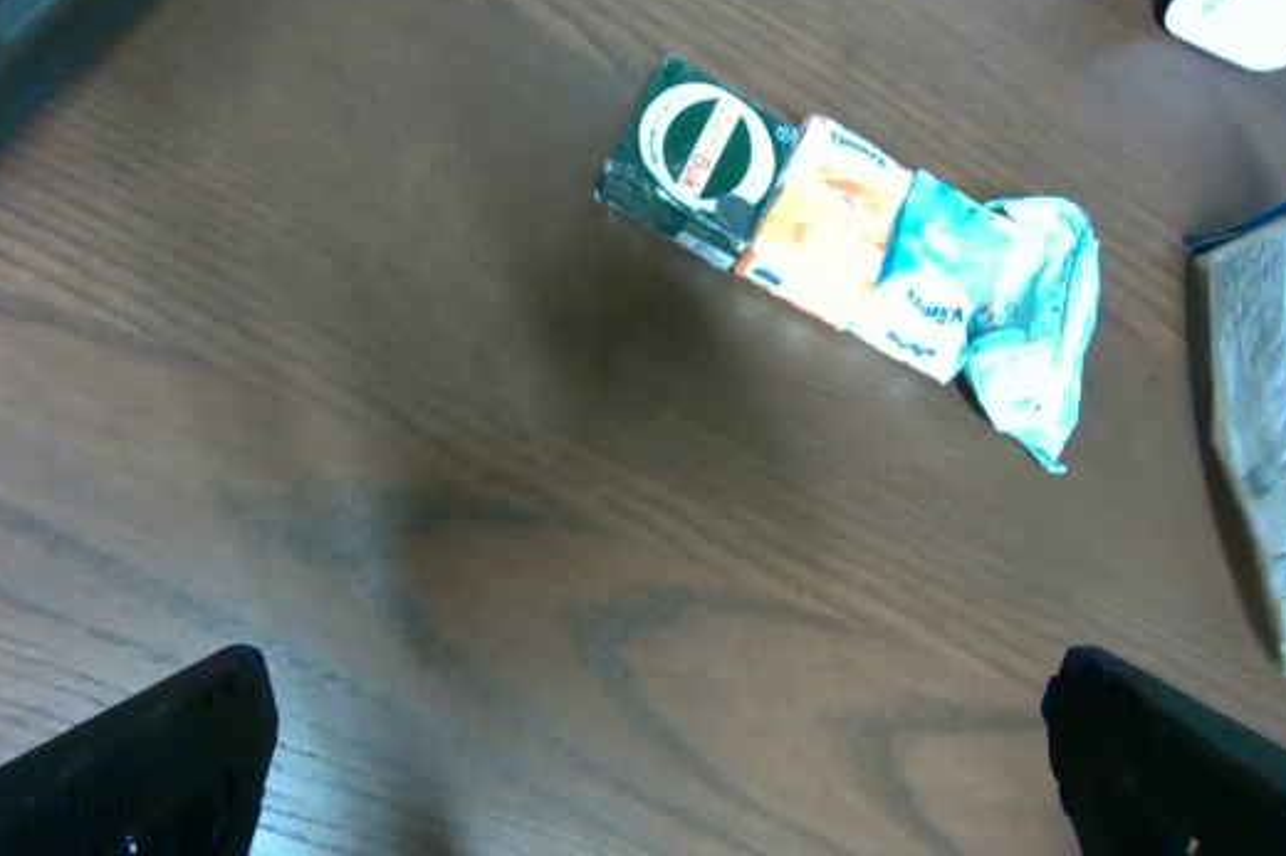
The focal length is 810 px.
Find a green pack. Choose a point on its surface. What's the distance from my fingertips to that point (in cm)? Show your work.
Where the fingertips would meet: pixel (646, 696), depth ~ 9.5 cm
Green pack: pixel (688, 176), depth ~ 30.4 cm
Forward = object depth - fingertip depth = 30.4 - 9.5 = 20.9 cm
Right of the fingertips ~ 1.4 cm
Down from the fingertips ~ -12.3 cm
Total distance = sqrt(forward**2 + right**2 + down**2) = sqrt(20.9**2 + 1.4**2 + (-12.3)**2) = 24.3 cm
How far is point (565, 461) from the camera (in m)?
0.29
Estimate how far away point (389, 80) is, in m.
0.30
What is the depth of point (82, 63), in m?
0.27
